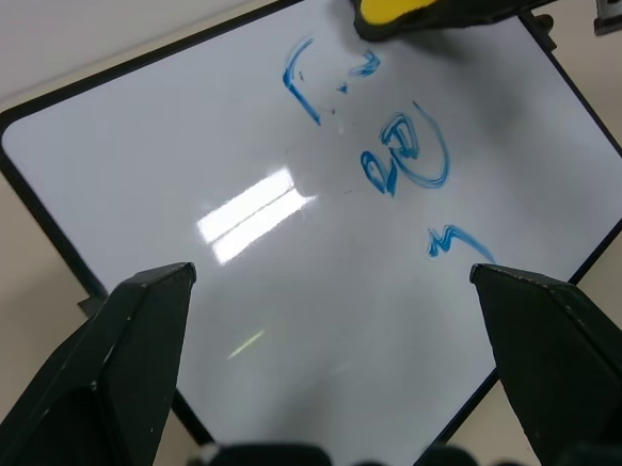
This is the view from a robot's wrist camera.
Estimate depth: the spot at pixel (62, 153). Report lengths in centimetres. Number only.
14.6

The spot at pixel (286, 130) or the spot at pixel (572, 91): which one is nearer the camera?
spot at pixel (286, 130)

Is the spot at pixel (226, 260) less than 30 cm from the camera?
Yes

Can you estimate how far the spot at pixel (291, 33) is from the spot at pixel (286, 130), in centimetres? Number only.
5.0

